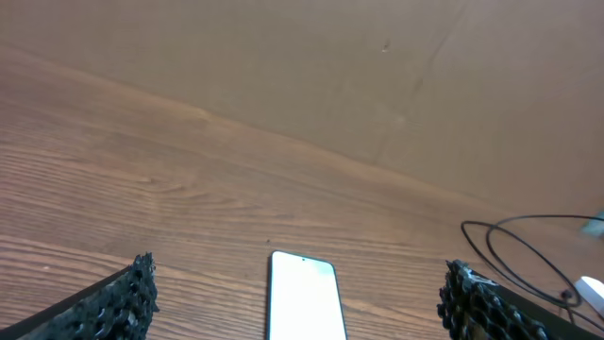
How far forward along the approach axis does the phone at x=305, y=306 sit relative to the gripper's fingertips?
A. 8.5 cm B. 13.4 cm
B
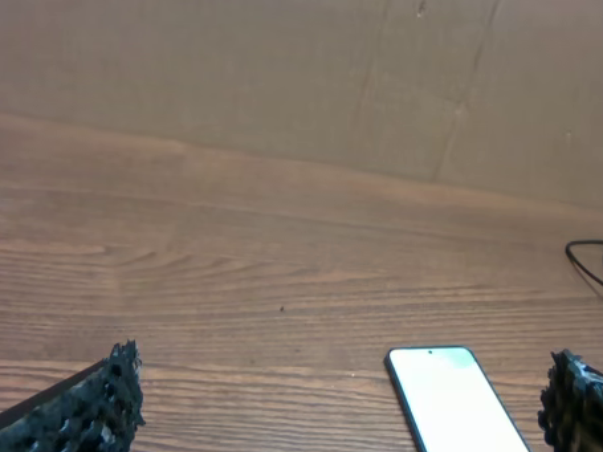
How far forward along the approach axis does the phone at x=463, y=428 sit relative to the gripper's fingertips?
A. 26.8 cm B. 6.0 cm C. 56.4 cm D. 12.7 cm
D
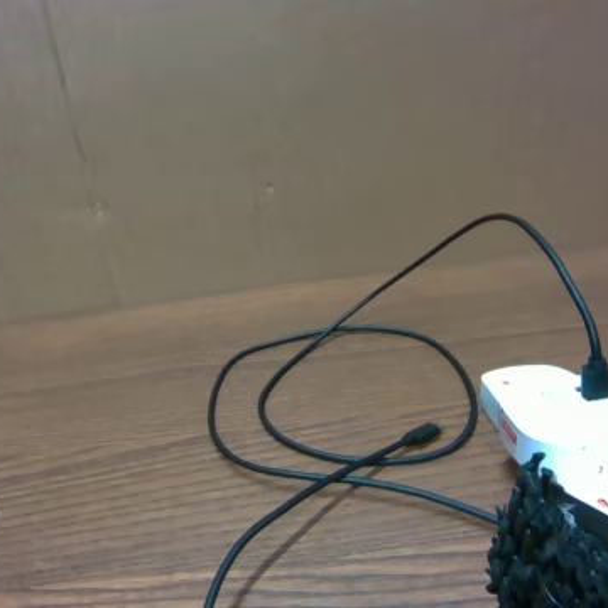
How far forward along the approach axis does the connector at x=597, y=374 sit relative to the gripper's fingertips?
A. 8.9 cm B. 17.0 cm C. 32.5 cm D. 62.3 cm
B
